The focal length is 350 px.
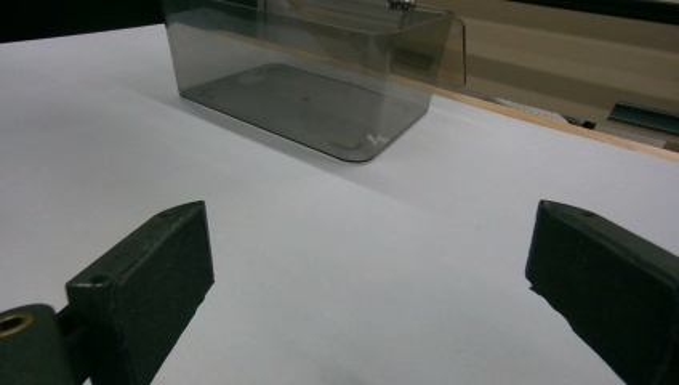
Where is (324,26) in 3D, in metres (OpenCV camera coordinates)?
(-0.010, -0.108, 0.227)

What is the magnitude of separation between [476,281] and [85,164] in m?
0.268

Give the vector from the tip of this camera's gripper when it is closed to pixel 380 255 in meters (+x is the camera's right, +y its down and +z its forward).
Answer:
(0.015, 0.030, 0.085)

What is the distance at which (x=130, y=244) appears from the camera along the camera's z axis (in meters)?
0.067

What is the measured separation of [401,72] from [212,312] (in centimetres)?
20.4

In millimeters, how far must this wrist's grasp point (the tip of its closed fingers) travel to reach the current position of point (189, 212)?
54

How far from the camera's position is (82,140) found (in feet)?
0.885

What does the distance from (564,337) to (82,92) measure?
43.7 cm

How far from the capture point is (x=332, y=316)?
0.535 feet

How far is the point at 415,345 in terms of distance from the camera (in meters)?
0.155

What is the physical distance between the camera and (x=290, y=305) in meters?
0.166

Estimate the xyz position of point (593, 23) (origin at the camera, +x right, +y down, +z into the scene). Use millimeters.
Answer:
(798, -529, 1083)

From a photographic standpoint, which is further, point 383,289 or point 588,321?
point 383,289

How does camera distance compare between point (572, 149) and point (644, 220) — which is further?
point (572, 149)

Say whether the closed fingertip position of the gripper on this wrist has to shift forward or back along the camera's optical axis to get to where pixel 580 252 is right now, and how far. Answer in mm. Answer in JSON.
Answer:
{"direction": "back", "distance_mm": 35}

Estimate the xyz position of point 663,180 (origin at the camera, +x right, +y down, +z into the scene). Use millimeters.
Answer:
(279, -10, 297)

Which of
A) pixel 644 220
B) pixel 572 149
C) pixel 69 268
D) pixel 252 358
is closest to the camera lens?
pixel 252 358

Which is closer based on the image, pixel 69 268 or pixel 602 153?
pixel 69 268

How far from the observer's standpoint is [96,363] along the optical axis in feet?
0.192

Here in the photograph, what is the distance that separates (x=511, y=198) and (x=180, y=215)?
241 mm

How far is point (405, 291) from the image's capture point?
17.9cm

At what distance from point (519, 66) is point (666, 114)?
0.466 metres

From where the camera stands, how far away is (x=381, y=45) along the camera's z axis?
22.4cm

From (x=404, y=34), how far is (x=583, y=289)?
20.2cm

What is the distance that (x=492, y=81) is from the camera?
4.392 ft

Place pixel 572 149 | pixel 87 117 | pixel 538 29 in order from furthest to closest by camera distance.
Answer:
pixel 538 29
pixel 572 149
pixel 87 117

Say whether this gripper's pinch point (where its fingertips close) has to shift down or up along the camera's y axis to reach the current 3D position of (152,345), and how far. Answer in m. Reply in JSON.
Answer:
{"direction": "down", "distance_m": 0.023}
